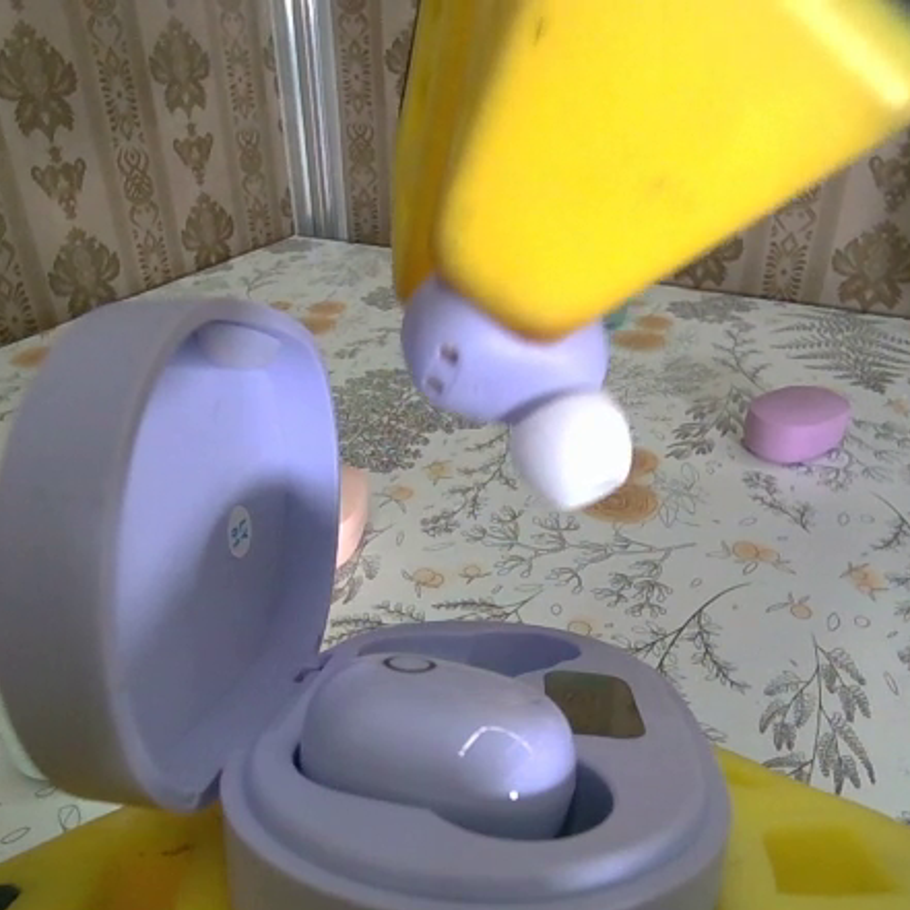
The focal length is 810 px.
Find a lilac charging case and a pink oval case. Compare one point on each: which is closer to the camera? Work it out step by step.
Lilac charging case: at (483, 865), depth ≈ 4.7 cm
Pink oval case: at (797, 424), depth ≈ 40.7 cm
Compare the depths: 4.7 < 40.7
Answer: lilac charging case
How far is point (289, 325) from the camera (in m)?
0.082
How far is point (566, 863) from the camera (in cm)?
4.8
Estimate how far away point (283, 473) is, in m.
0.095
